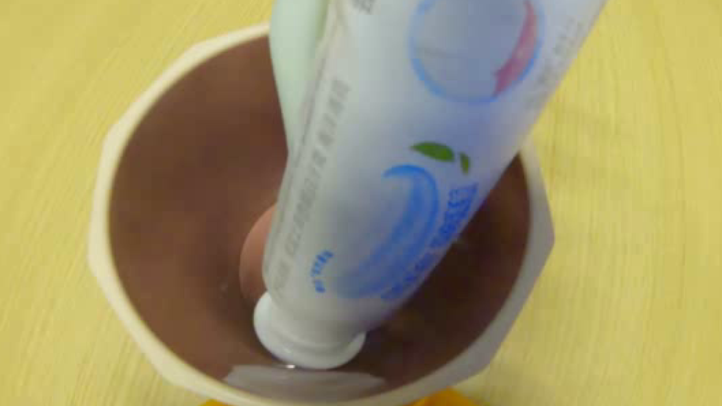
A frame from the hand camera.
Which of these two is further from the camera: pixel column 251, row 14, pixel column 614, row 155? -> pixel column 251, row 14
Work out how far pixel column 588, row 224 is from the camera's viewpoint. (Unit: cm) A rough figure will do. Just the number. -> 18
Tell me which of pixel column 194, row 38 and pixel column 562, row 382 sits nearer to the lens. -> pixel column 562, row 382
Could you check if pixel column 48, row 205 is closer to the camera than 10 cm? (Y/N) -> N
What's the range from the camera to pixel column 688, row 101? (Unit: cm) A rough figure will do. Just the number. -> 20
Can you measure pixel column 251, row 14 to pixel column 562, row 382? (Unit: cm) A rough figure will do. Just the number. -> 26
